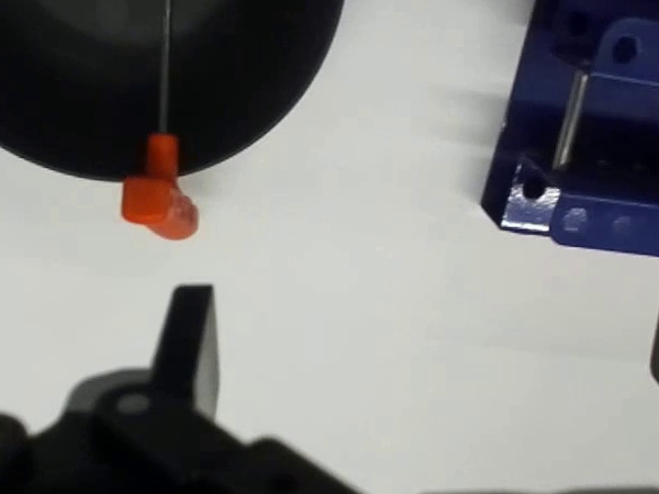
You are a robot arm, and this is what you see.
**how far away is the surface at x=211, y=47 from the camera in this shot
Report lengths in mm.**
about 376 mm

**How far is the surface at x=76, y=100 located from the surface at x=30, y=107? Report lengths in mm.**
about 21 mm

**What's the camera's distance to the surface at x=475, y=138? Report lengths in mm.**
about 423 mm

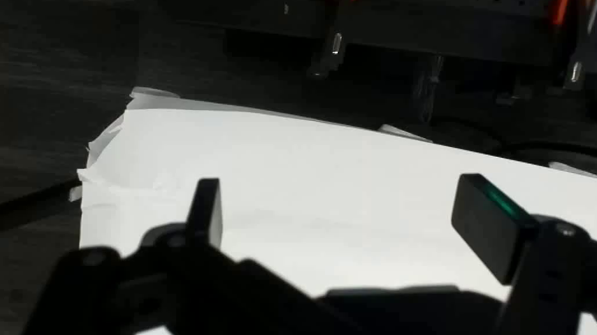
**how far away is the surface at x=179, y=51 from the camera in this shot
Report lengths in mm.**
about 1232 mm

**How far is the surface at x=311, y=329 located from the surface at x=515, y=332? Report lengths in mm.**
about 34 mm

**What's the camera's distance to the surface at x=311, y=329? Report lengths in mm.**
about 73 mm

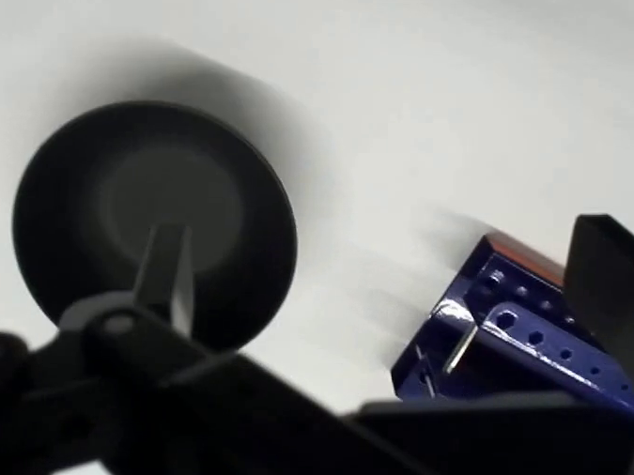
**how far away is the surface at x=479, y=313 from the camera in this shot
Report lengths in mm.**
about 484 mm

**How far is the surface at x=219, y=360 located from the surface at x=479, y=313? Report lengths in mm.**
about 408 mm

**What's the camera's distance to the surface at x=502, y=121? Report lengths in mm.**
about 462 mm

